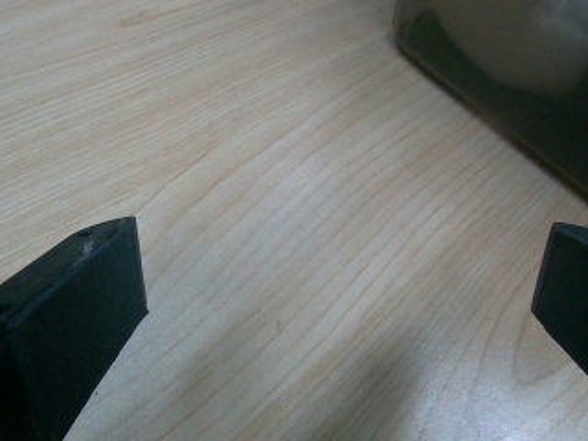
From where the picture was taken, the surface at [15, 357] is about 5.4cm away.
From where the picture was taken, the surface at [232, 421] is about 11.2cm away.
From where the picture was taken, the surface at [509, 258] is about 14.4cm away.
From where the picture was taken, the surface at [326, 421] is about 11.4cm away.
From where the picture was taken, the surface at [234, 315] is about 12.7cm away.
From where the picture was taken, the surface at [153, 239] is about 13.8cm away.
